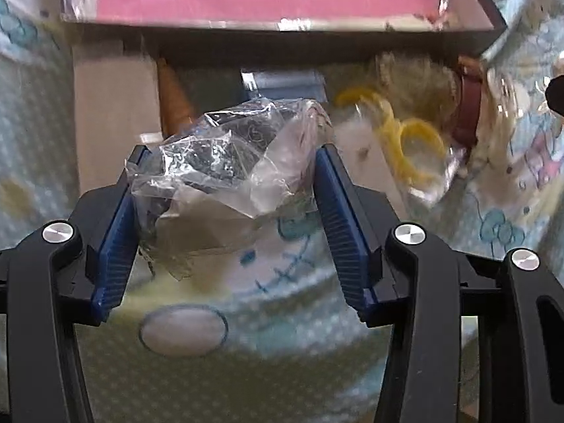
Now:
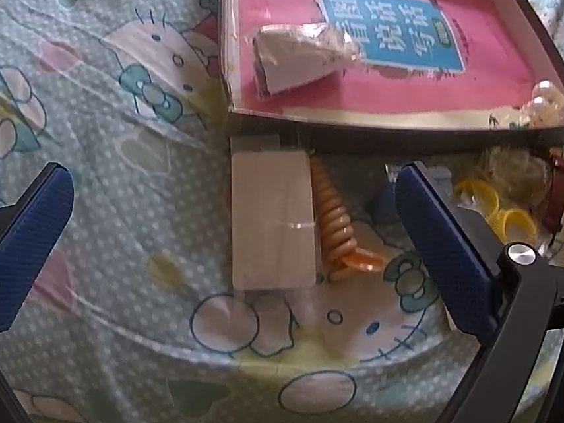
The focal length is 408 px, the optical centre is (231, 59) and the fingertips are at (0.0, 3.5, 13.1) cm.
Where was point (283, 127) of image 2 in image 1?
[124, 34]
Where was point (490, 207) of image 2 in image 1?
[380, 118]
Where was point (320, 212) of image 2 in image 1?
[169, 122]
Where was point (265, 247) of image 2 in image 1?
[106, 162]
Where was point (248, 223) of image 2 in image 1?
[88, 138]
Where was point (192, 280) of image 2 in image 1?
[40, 205]
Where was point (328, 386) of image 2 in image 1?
[194, 324]
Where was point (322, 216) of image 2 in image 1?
[171, 126]
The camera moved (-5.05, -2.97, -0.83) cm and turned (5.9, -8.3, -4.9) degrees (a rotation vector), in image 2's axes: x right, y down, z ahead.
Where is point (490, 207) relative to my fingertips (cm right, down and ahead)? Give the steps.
In image 1: (380, 118)
Lens distortion: too large to triangulate
Depth: about 20.3 cm
Right of the camera: about 16.1 cm
Down from the camera: about 9.2 cm
Offset = (right, down, depth) - fingertips = (16.1, 9.2, 20.3) - (0.0, 3.5, 13.1) = (16.1, 5.7, 7.2) cm
Between the fingers? no
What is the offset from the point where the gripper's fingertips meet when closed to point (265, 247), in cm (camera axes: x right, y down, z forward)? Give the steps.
In image 1: (106, 162)
Lens distortion: too large to triangulate
Depth: about 17.8 cm
Right of the camera: about 1.6 cm
Down from the camera: about 8.9 cm
Offset = (right, down, depth) - fingertips = (1.6, 8.9, 17.8) - (0.0, 3.5, 13.1) = (1.6, 5.4, 4.7) cm
Between the fingers? no
